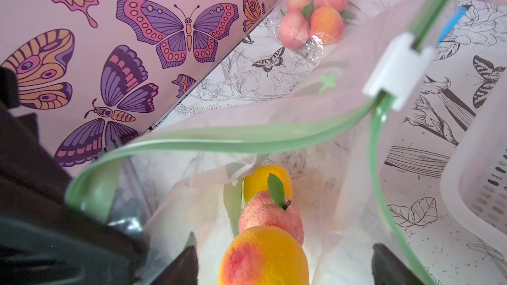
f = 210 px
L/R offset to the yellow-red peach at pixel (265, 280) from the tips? Looks like 0.5 in left.
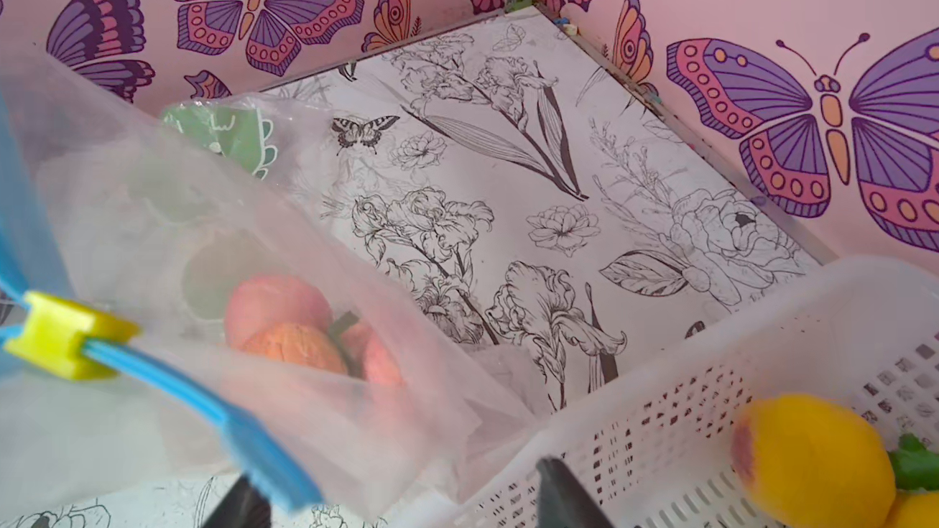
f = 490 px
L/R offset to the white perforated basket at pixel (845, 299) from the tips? Looks like 10.2 in right.
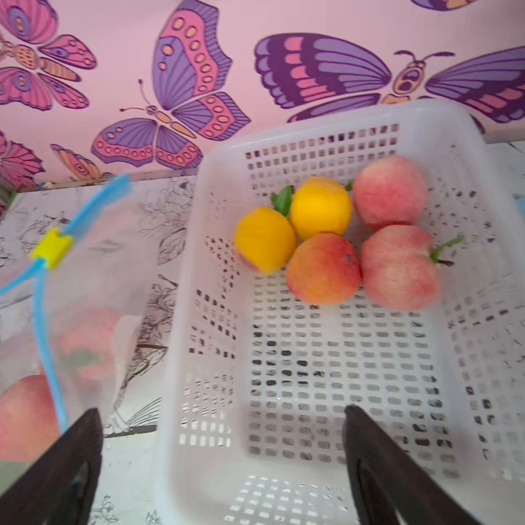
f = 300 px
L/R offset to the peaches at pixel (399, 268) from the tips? Looks like 6.1 in right.
